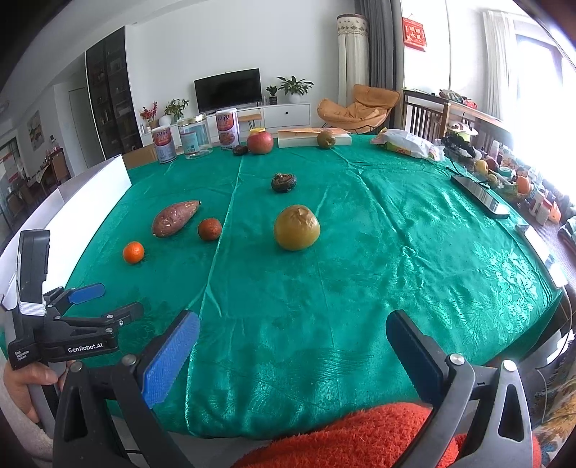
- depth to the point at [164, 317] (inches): 7.6
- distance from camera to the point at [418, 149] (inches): 18.7
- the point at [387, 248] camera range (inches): 9.9
